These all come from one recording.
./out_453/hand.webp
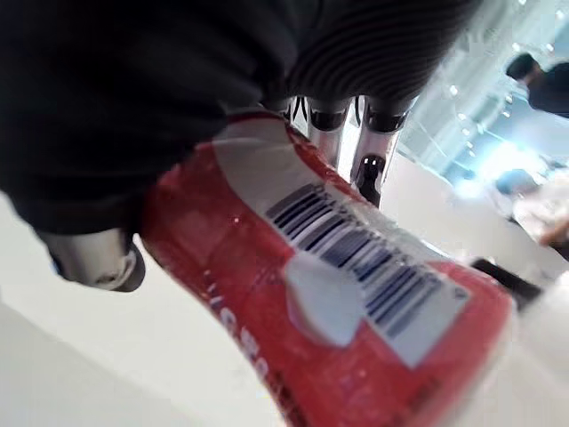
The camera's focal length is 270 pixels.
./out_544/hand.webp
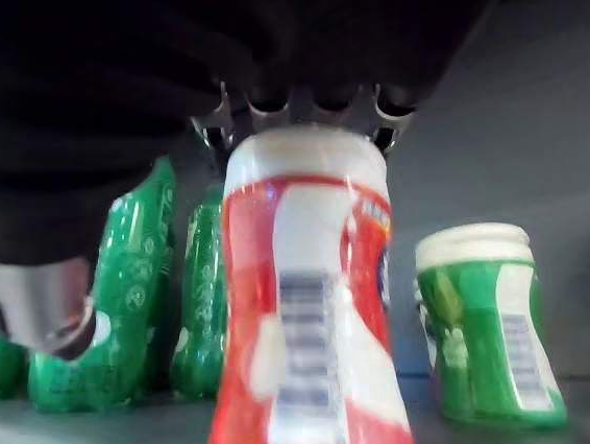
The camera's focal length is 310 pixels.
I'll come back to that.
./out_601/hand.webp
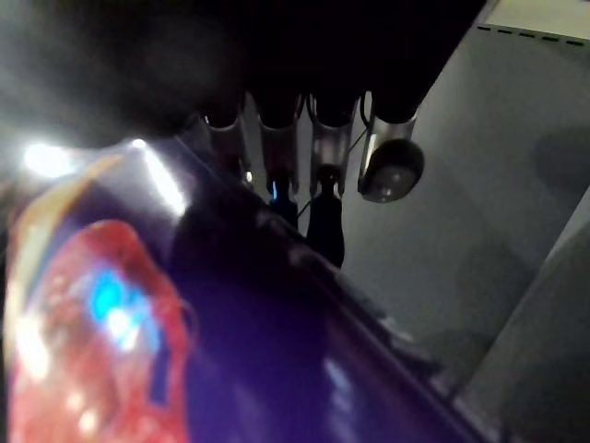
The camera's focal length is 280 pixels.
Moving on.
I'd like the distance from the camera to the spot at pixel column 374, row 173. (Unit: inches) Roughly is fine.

roughly 4in

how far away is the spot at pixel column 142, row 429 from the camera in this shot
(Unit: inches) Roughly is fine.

roughly 3in

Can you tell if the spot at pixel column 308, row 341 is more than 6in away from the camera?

no

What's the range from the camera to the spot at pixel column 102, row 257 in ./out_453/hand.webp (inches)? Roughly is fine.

roughly 3in

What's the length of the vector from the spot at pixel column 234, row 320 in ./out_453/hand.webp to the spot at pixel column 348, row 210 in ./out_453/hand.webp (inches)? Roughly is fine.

roughly 2in

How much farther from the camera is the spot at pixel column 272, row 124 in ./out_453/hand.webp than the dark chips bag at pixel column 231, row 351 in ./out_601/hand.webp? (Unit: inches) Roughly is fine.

1in

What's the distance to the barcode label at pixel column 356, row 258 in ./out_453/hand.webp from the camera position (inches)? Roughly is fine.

roughly 3in

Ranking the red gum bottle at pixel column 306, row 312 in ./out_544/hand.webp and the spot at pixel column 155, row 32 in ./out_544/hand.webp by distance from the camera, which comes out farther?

the red gum bottle at pixel column 306, row 312 in ./out_544/hand.webp

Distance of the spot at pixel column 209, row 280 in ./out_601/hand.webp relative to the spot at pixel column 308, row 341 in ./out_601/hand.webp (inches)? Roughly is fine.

roughly 1in

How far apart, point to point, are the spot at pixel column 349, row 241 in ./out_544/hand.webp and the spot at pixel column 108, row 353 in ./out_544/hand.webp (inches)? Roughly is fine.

roughly 7in

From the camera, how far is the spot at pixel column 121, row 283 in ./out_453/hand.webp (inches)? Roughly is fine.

roughly 4in

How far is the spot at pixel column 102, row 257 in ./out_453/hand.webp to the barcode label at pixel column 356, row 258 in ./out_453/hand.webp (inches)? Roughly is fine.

roughly 3in

